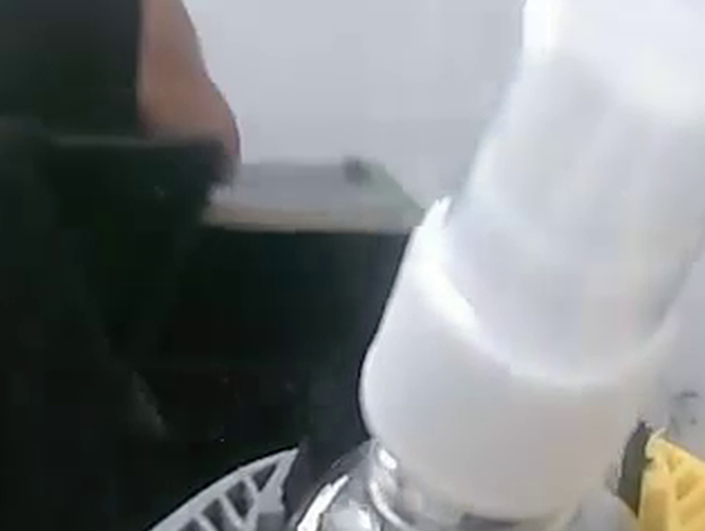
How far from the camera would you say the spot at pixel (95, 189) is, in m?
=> 0.72 metres
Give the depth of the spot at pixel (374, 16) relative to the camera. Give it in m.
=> 1.97 metres
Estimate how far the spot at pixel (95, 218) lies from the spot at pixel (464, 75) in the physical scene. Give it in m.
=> 1.29 metres
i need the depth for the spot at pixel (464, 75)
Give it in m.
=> 1.92 metres
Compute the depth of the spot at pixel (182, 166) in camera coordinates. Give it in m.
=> 0.77 metres
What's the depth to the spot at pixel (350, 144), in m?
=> 2.03 metres
